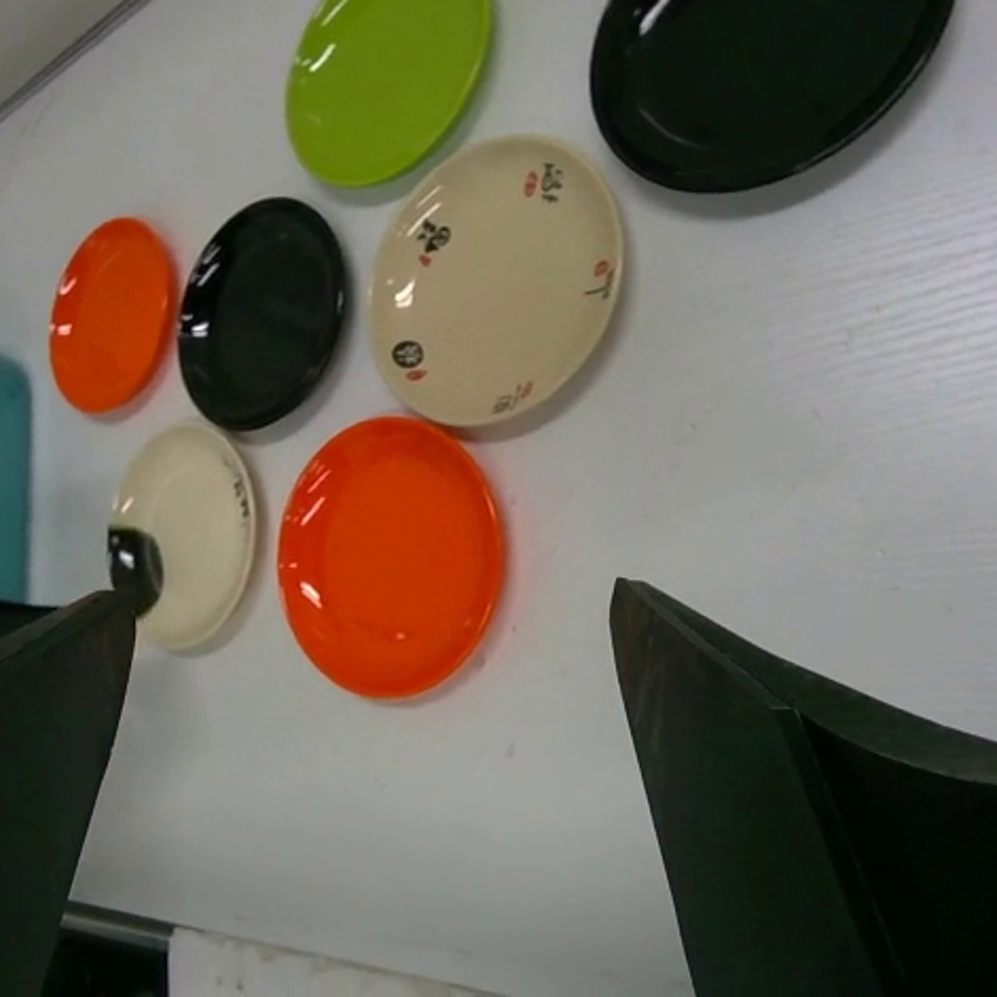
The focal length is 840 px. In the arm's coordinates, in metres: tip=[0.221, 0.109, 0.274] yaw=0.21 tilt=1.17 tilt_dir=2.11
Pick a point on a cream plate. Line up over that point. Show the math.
Cream plate: at (496, 276)
Going straight down, the gripper lands at: (758, 629)
Error right in the picture ~ -0.114 m
Error up in the picture ~ 0.186 m
Picture right, in the arm's axes = (cos(yaw), sin(yaw)) = (cos(0.21), sin(0.21)) = (0.978, 0.208)
Picture up, in the arm's axes = (-sin(yaw), cos(yaw)) = (-0.208, 0.978)
Move = error right * picture right + error up * picture up = -0.114 * (0.978, 0.208) + 0.186 * (-0.208, 0.978) = (-0.150, 0.158) m
Goal = tip + move = (0.221, 0.109) + (-0.150, 0.158) = (0.071, 0.267) m
Length of the move = sqrt((-0.150)**2 + 0.158**2) = 0.218 m
Lined up to begin with (within 0.02 m)? 0.218 >= 0.02, so no
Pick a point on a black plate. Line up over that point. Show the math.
Black plate: at (731, 85)
Going straight down, the gripper lands at: (758, 629)
Error right in the picture ~ 0.014 m (measured in the arm's xy plane; from this camera angle, the point appears left of the landing spot)
Error up in the picture ~ 0.237 m
Picture right, in the arm's axes = (cos(yaw), sin(yaw)) = (cos(0.21), sin(0.21)) = (0.978, 0.208)
Picture up, in the arm's axes = (-sin(yaw), cos(yaw)) = (-0.208, 0.978)
Move = error right * picture right + error up * picture up = 0.014 * (0.978, 0.208) + 0.237 * (-0.208, 0.978) = (-0.036, 0.235) m
Goal = tip + move = (0.221, 0.109) + (-0.036, 0.235) = (0.185, 0.344) m
Length of the move = sqrt((-0.036)**2 + 0.235**2) = 0.238 m
Lined up to begin with (within 0.02 m)? 0.238 >= 0.02, so no
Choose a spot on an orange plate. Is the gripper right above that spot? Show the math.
Orange plate: at (392, 536)
Going straight down, the gripper lands at: (758, 629)
Error right in the picture ~ -0.184 m
Error up in the picture ~ 0.054 m
Picture right, in the arm's axes = (cos(yaw), sin(yaw)) = (cos(0.21), sin(0.21)) = (0.978, 0.208)
Picture up, in the arm's axes = (-sin(yaw), cos(yaw)) = (-0.208, 0.978)
Move = error right * picture right + error up * picture up = -0.184 * (0.978, 0.208) + 0.054 * (-0.208, 0.978) = (-0.191, 0.015) m
Goal = tip + move = (0.221, 0.109) + (-0.191, 0.015) = (0.030, 0.124) m
Length of the move = sqrt((-0.191)**2 + 0.015**2) = 0.192 m
Lined up (within 0.02 m)? 0.192 >= 0.02, so no
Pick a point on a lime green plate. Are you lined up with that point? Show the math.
Lime green plate: at (392, 53)
Going straight down, the gripper lands at: (758, 629)
Error right in the picture ~ -0.171 m
Error up in the picture ~ 0.340 m
Picture right, in the arm's axes = (cos(yaw), sin(yaw)) = (cos(0.21), sin(0.21)) = (0.978, 0.208)
Picture up, in the arm's axes = (-sin(yaw), cos(yaw)) = (-0.208, 0.978)
Move = error right * picture right + error up * picture up = -0.171 * (0.978, 0.208) + 0.340 * (-0.208, 0.978) = (-0.238, 0.297) m
Goal = tip + move = (0.221, 0.109) + (-0.238, 0.297) = (-0.017, 0.406) m
Length of the move = sqrt((-0.238)**2 + 0.297**2) = 0.381 m
Lined up (within 0.02 m)? 0.381 >= 0.02, so no
